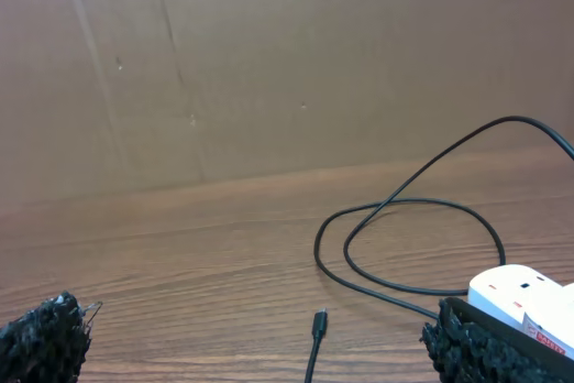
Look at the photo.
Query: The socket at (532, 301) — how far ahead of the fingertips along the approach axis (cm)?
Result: 12.3
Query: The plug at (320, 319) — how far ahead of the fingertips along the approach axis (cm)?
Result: 16.8
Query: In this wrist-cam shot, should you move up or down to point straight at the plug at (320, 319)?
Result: down
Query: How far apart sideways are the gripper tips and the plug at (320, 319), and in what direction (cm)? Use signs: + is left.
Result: -4.9
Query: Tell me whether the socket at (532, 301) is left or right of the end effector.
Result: right
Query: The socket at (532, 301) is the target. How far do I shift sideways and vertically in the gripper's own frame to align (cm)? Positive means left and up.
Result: [-18.9, -10.9]
